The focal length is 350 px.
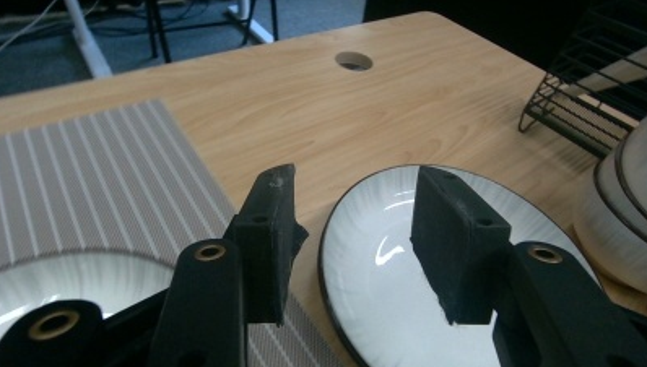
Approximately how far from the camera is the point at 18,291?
7.53 inches

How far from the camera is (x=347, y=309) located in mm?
202

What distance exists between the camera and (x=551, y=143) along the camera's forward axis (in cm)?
38.7

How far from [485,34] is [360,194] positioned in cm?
137.6

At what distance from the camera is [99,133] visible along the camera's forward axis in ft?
1.026

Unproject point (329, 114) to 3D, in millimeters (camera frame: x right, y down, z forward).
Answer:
(6, -73, 373)

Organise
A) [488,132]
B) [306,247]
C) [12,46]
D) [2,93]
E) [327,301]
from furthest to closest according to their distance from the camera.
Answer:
[12,46], [2,93], [488,132], [306,247], [327,301]

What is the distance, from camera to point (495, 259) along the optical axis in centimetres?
7.5

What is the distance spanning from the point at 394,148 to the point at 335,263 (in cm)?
16.5

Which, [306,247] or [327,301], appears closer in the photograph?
[327,301]

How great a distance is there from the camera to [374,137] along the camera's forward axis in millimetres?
357

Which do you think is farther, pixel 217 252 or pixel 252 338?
pixel 252 338

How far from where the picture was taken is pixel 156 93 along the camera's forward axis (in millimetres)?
363

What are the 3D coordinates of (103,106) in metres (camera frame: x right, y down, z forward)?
(-0.212, -0.075, 0.338)

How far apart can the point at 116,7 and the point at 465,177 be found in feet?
6.696

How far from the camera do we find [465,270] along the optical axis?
76mm

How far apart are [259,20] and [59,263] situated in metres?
1.965
